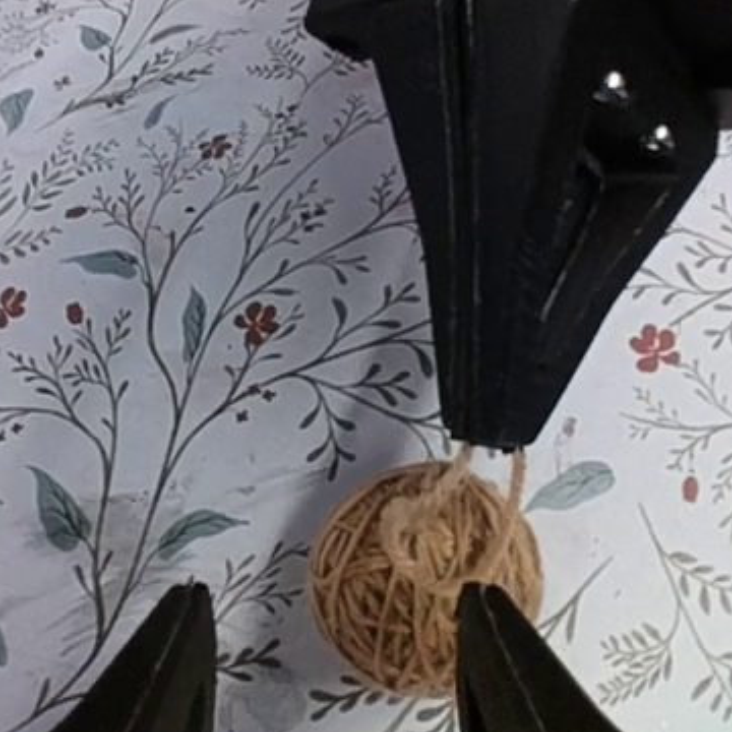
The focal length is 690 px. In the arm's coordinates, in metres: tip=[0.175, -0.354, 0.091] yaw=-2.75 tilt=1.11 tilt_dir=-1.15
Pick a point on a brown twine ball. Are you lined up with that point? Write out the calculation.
Brown twine ball: pixel (428, 529)
Going straight down, the gripper lands at: (350, 648)
Gap right in the picture ≈ 0.017 m
Gap up in the picture ≈ 0.022 m
Picture right, in the arm's axes = (cos(yaw), sin(yaw)) = (cos(-2.75), sin(-2.75)) = (-0.924, -0.382)
Picture up, in the arm's axes = (-sin(yaw), cos(yaw)) = (0.382, -0.924)
Move = gap right · picture right + gap up · picture up = 0.017 · (-0.924, -0.382) + 0.022 · (0.382, -0.924) = (-0.007, -0.027) m
Target = tip + move = (0.175, -0.354) + (-0.007, -0.027) = (0.168, -0.381) m
Distance to move = √((-0.007)² + (-0.027)²) = 0.028 m
Lined up (within 0.02 m)? 0.028 ≥ 0.02, so no
